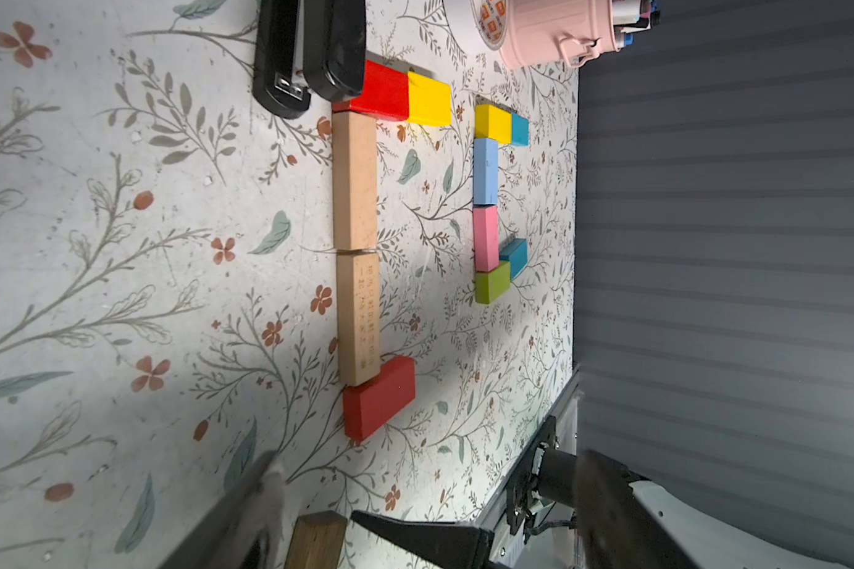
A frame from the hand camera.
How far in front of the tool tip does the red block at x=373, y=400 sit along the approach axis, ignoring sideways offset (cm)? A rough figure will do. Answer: 13 centimetres
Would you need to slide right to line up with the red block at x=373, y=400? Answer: No
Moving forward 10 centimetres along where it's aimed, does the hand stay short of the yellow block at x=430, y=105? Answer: Yes
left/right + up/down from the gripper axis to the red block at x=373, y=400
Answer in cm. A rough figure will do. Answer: 3 centimetres left / 12 centimetres down
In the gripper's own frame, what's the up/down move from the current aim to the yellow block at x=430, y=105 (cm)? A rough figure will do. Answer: 3 centimetres up
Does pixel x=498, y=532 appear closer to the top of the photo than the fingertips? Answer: No
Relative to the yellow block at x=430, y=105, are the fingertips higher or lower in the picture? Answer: Lower
